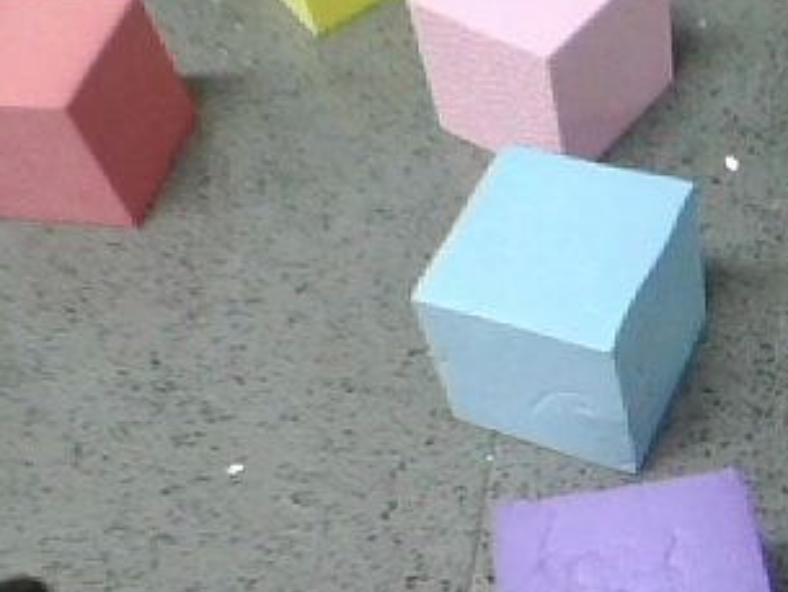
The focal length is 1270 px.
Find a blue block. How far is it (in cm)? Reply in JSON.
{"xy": [559, 301], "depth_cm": 32.7}
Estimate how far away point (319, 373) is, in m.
0.40
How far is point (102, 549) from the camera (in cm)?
37.7
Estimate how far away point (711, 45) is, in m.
0.46
